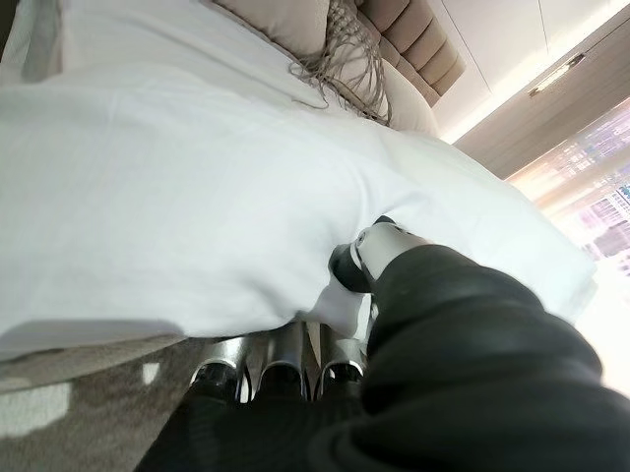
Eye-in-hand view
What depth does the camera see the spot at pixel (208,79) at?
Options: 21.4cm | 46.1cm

46.1cm

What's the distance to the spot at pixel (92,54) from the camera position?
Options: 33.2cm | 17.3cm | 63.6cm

33.2cm

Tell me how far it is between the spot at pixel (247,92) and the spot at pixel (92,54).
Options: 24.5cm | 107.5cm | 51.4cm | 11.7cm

24.5cm

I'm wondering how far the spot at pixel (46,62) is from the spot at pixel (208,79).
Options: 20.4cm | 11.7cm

20.4cm

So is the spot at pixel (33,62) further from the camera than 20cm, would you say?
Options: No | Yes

Yes

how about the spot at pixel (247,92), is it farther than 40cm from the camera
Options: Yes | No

Yes

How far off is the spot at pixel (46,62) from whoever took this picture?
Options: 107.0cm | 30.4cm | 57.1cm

30.4cm

